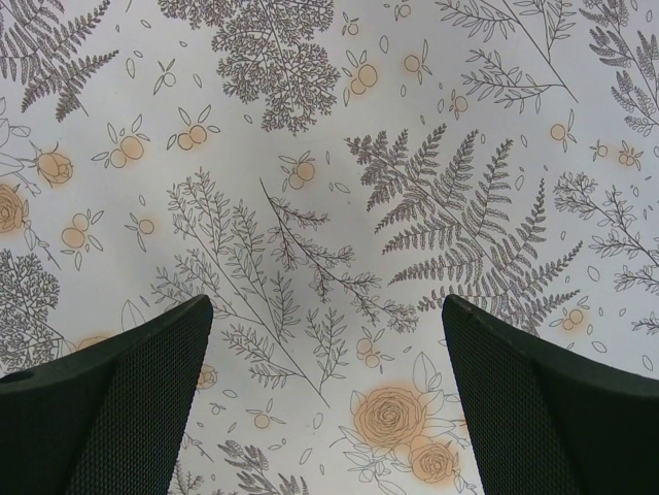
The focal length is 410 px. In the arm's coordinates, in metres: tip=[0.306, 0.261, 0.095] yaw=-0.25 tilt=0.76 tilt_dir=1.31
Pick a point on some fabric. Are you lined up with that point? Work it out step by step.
Fabric: pixel (327, 165)
Spot straight below the gripper: (325, 270)
Gap right in the image ≈ 0.001 m
Gap up in the image ≈ 0.058 m
Image right, in the arm's axes = (cos(yaw), sin(yaw)) = (cos(-0.25), sin(-0.25)) = (0.969, -0.247)
Image up, in the arm's axes = (-sin(yaw), cos(yaw)) = (0.247, 0.969)
Move = gap right * image right + gap up * image up = 0.001 * (0.969, -0.247) + 0.058 * (0.247, 0.969) = (0.015, 0.056) m
New position = tip + move = (0.306, 0.261) + (0.015, 0.056) = (0.321, 0.317) m
Length of the move = sqrt(0.015^2 + 0.056^2) = 0.058 m
Lined up (within 0.02 m)? 0.058 >= 0.02, so no
